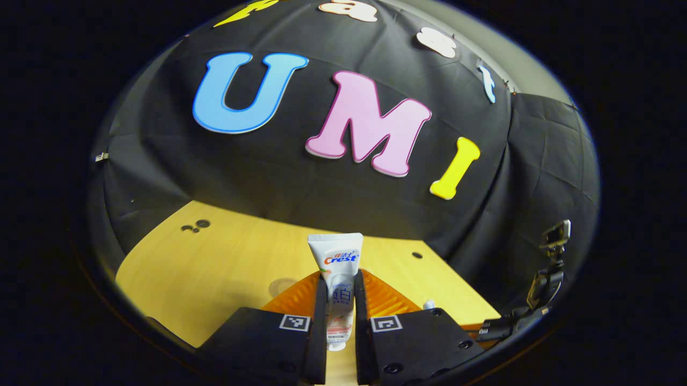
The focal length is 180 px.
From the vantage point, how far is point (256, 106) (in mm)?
374

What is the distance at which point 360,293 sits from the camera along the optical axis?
10.3 centimetres

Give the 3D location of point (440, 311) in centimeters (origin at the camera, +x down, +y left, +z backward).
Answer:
(7.1, -5.3, -6.2)

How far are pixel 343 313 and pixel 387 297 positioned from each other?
52mm

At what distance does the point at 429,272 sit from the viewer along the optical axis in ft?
1.871

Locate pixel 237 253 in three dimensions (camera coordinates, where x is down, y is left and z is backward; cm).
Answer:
(18.2, 30.1, -39.7)

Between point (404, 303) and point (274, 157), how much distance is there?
1.678 feet

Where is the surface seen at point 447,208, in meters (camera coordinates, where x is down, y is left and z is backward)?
(0.061, -0.495, -0.708)

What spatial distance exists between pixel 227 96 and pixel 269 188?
0.378 m

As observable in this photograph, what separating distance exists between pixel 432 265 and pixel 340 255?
27.71 inches

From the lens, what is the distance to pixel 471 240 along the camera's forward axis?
2.677 feet

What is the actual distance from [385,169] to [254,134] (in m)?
0.432

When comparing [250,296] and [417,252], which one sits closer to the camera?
[250,296]

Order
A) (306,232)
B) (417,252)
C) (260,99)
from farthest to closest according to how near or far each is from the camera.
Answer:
(417,252) → (306,232) → (260,99)

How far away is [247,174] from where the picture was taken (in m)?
0.497

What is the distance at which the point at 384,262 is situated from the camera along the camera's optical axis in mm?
578

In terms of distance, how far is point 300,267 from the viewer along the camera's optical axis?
441mm

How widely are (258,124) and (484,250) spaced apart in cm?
134.2

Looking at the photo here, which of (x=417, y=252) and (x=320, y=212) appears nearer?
(x=320, y=212)

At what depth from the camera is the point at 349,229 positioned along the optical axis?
0.692 m

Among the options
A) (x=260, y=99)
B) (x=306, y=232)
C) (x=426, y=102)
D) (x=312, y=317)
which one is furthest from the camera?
(x=306, y=232)

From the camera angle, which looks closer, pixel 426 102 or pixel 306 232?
pixel 426 102

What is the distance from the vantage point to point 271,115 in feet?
1.319
